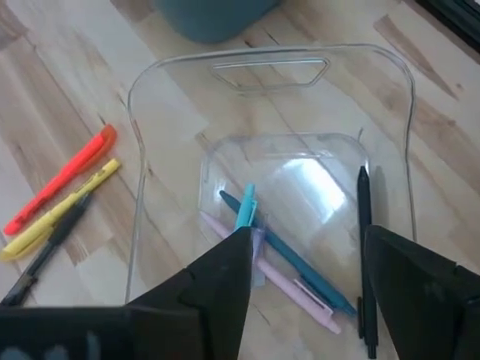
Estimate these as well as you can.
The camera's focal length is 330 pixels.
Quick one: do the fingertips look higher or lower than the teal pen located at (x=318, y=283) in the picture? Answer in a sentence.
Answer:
In the picture, the fingertips appear higher than the teal pen located at (x=318, y=283).
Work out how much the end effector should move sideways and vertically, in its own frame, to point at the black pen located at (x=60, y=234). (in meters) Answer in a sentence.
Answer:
Aligning the claw with the black pen located at (x=60, y=234) in the gripper's frame takes 0.208 m to the left and 0.091 m down.
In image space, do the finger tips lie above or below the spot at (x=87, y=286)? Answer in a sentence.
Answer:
In the image, the finger tips are above the spot at (x=87, y=286).
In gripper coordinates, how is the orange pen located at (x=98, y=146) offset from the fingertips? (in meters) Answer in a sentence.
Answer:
Using the gripper's own axes, the move from the fingertips to the orange pen located at (x=98, y=146) is 0.182 m to the left, 0.020 m down and 0.204 m forward.
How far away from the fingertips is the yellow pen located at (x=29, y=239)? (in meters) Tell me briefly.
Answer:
Something like 0.297 m.
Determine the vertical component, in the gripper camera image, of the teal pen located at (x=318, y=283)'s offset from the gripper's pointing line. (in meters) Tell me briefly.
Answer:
About 0.107 m down.
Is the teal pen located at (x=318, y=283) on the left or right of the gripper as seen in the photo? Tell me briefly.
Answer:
Right, that's it.
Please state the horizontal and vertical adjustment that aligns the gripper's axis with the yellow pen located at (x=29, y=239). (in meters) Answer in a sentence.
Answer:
Aligning the claw with the yellow pen located at (x=29, y=239) in the gripper frame takes 0.234 m to the left and 0.094 m down.
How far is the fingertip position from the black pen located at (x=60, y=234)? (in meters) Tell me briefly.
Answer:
Around 0.277 m to the black pen located at (x=60, y=234).
